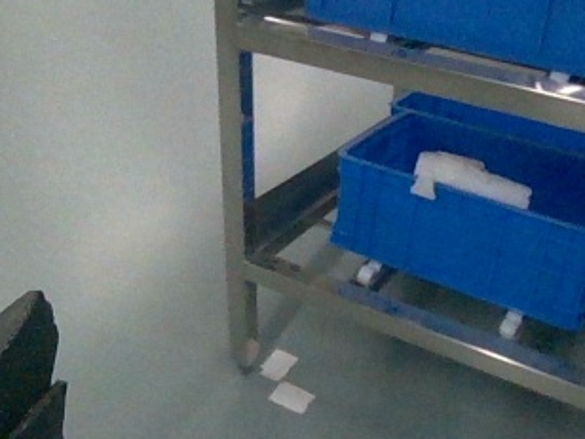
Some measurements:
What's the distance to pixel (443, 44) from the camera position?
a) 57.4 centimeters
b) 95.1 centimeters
b)

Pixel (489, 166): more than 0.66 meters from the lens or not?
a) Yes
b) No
a)

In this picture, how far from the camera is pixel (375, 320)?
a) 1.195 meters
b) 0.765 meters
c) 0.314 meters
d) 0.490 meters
a)

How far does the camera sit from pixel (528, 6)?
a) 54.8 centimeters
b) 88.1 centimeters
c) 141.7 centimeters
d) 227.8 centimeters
b)

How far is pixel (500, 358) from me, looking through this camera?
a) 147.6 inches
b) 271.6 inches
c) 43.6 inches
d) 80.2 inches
c)

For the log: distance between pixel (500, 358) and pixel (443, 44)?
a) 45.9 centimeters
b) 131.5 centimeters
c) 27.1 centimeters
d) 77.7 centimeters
a)

